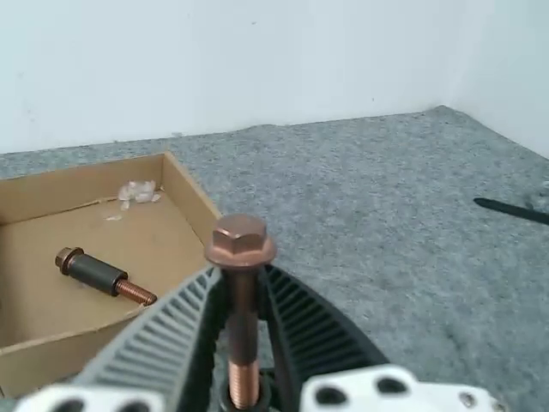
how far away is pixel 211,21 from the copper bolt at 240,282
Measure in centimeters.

I'd say 45.8 centimeters.

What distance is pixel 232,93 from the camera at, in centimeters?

I'd say 56.4 centimeters.

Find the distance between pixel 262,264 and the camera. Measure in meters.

Looks like 0.109 meters.

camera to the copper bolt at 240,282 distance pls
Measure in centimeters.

The copper bolt at 240,282 sits about 11.3 centimeters away.

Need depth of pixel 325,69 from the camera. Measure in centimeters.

The camera is 60.3 centimeters from pixel 325,69.

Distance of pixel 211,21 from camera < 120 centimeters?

yep

